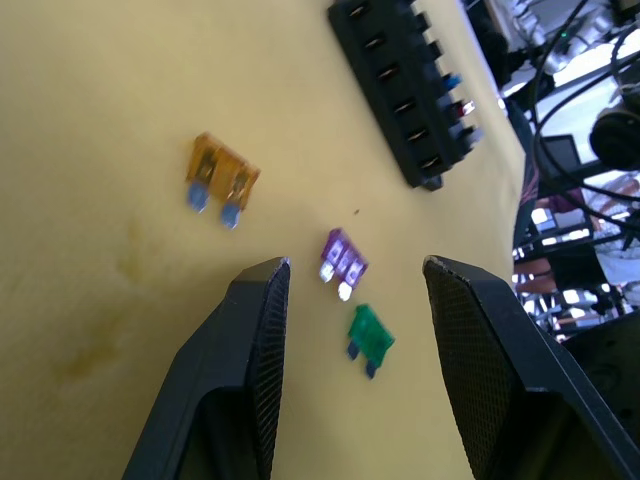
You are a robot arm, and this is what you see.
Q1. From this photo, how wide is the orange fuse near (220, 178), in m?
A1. Probably around 0.018 m.

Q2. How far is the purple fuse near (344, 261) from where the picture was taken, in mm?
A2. Approximately 134 mm.

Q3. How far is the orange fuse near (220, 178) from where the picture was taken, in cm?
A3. It's roughly 10.2 cm from the lens.

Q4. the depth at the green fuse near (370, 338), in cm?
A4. Somewhere near 13.4 cm.

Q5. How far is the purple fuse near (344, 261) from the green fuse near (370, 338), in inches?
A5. Roughly 1.1 in.

